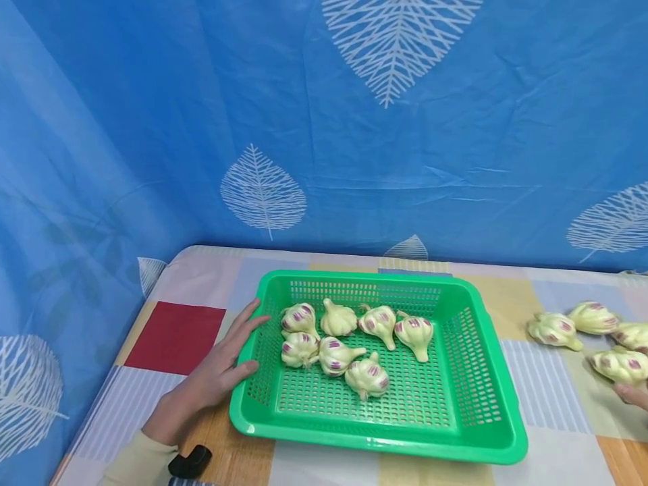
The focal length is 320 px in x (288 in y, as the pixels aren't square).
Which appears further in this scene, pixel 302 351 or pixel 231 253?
pixel 231 253

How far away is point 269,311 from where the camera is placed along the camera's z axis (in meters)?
0.521

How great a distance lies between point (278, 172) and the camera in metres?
0.540

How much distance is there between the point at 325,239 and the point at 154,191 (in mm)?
361

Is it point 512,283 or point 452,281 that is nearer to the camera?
point 452,281

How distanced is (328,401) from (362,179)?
0.399 m

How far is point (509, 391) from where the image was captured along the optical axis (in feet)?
1.367

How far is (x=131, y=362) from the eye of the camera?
20.83 inches

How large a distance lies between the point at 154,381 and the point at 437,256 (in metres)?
0.611

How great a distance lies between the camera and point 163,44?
0.372m

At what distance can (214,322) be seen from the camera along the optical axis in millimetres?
584

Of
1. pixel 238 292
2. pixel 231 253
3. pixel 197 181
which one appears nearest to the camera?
pixel 197 181

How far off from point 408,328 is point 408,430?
0.157 meters

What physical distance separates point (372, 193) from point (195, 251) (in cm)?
41.7

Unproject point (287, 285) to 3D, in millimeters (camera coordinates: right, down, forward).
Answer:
(-64, 83, 551)

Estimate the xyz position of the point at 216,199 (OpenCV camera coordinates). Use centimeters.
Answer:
(-21.5, -9.8, 61.8)

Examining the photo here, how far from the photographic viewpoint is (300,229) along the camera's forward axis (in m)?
0.672

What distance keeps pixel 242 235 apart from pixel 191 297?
18.2cm

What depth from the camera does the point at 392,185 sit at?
55.7 centimetres

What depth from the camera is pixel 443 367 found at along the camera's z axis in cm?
52.4

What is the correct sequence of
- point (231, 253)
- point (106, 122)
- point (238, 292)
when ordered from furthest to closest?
1. point (231, 253)
2. point (238, 292)
3. point (106, 122)

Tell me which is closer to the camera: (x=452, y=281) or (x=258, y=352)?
(x=258, y=352)

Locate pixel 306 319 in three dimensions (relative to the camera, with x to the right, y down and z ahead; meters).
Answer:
(-0.029, 0.143, 0.531)
